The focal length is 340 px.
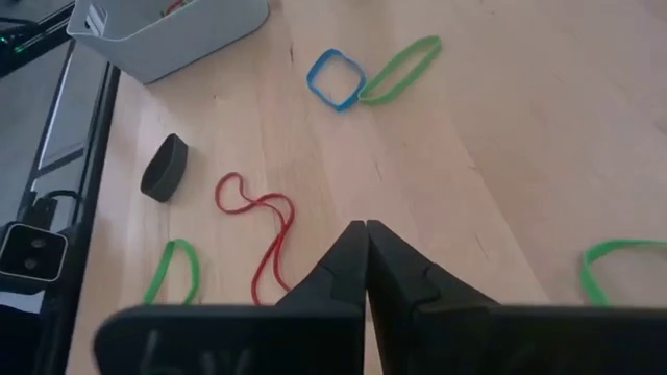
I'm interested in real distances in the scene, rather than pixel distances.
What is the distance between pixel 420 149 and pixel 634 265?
0.126m

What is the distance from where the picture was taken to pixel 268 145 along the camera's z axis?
0.283 metres

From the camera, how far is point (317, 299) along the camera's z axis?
0.061 metres

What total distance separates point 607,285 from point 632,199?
1.92 inches

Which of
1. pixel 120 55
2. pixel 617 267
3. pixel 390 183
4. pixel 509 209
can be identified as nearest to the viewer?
pixel 617 267

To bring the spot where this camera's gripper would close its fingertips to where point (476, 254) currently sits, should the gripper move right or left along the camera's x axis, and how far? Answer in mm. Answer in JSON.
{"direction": "right", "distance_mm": 69}

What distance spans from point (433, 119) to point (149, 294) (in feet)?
0.805

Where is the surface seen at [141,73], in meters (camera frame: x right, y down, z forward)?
(-0.213, -0.127, 0.377)

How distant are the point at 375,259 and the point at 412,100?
19.1 centimetres

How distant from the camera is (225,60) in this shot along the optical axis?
363mm

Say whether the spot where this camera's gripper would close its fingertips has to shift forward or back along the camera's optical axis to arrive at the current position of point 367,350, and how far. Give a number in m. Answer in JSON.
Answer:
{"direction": "forward", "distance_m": 0.077}

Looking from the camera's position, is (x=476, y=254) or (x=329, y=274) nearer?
(x=329, y=274)

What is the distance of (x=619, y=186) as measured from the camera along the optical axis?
0.179 m

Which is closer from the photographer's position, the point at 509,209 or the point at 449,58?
the point at 509,209

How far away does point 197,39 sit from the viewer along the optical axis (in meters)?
0.355

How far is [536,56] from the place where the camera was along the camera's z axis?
232 millimetres

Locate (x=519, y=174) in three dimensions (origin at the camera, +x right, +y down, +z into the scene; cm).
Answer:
(11.0, -0.7, 20.0)

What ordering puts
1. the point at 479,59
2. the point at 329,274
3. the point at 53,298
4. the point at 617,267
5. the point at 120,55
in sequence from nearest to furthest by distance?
the point at 329,274 < the point at 617,267 < the point at 479,59 < the point at 53,298 < the point at 120,55

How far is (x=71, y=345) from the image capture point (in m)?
0.263

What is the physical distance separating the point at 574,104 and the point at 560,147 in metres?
0.032

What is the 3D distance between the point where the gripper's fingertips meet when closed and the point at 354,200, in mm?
123

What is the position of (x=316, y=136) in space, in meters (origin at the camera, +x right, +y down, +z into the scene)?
(-0.013, -0.039, 0.269)

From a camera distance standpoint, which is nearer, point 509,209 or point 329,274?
point 329,274

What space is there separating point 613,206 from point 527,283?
0.060 metres

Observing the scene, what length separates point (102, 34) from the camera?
14.83 inches

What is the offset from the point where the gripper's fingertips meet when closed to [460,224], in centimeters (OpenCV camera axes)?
(6.4, 0.3, 9.0)

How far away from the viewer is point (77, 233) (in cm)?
31.2
